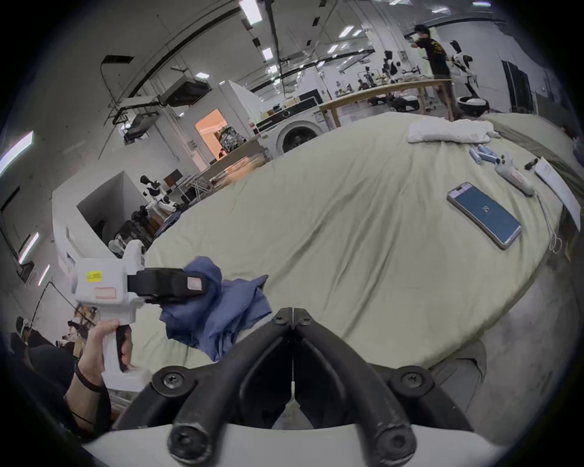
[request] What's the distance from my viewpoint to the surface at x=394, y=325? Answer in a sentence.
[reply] Its depth is about 16.4 cm.
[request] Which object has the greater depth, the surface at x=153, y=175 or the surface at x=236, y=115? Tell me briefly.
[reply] The surface at x=236, y=115.
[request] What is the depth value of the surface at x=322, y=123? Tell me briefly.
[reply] 136.3 cm from the camera.
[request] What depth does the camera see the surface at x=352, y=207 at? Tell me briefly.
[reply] About 34.7 cm.
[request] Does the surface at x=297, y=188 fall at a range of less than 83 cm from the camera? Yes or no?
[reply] yes
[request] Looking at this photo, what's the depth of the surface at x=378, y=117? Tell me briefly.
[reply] Roughly 81.6 cm from the viewpoint.
